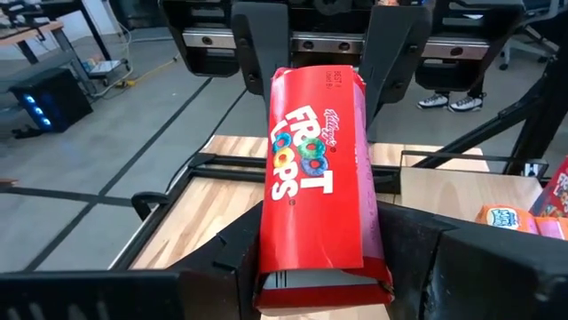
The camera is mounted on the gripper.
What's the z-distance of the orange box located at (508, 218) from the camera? Approximately 0.242 meters
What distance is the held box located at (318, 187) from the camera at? Approximately 0.078 meters
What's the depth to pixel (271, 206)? Approximately 0.081 meters
